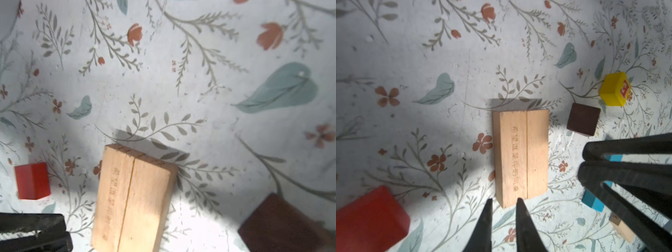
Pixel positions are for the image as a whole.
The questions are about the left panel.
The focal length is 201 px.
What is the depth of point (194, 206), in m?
0.124
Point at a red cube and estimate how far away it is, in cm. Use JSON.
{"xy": [32, 180], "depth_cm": 17.8}
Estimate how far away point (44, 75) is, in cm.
17.7
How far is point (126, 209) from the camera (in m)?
0.132
